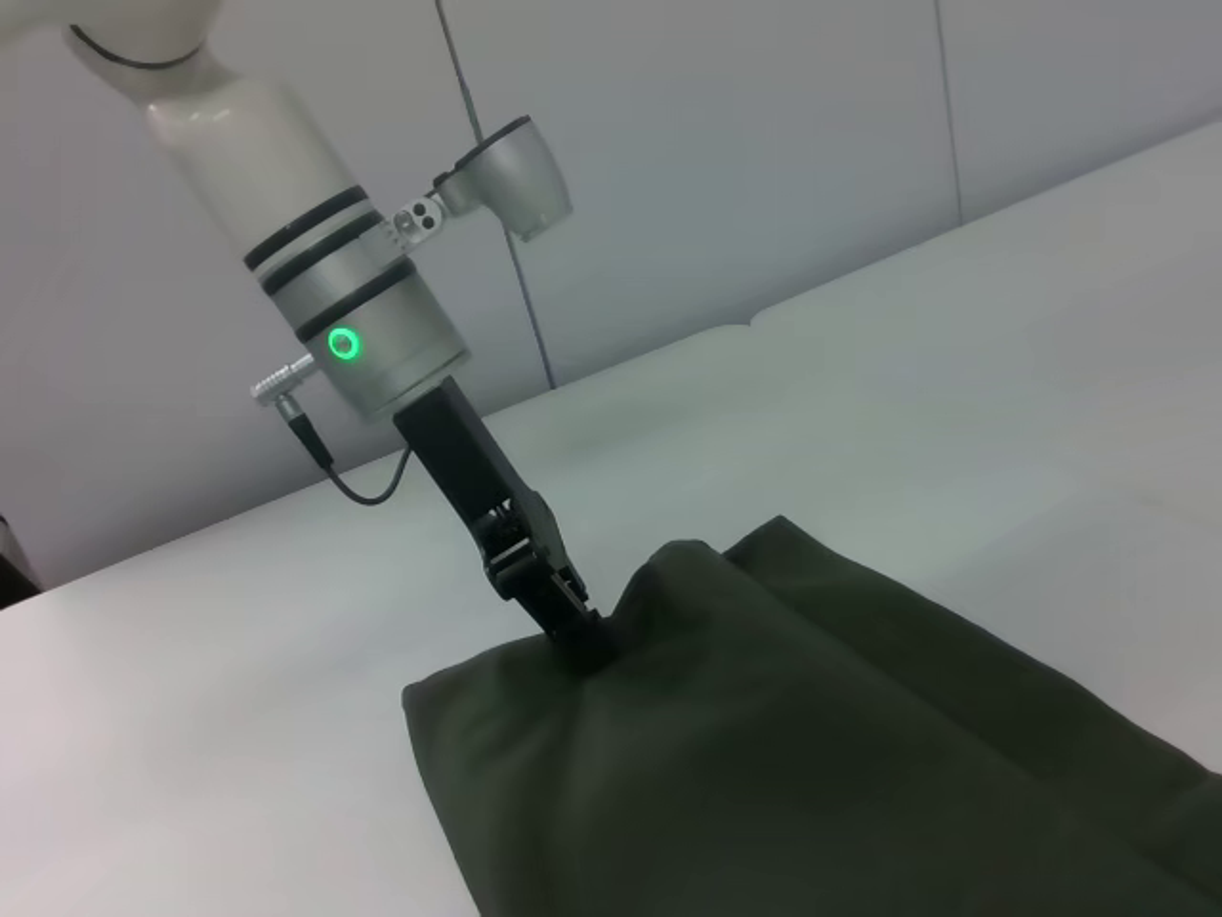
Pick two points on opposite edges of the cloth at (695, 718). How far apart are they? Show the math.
Actual span ≈ 30.3 cm
Edge pixels: (409, 718), (1123, 718)
Span in pixels = 1123 − 409 = 714 px
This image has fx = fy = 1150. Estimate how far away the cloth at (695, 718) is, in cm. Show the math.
Distance from the camera = focal length × actual span ÷ span in pixels = 1150 × 30.3 ÷ 714 = 48.8 cm
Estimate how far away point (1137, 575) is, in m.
0.509
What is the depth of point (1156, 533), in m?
0.533
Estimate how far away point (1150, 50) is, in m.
0.998
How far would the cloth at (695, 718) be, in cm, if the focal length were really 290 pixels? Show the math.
Distance from the camera = focal length × actual span ÷ span in pixels = 290 × 30.3 ÷ 714 = 12.3 cm
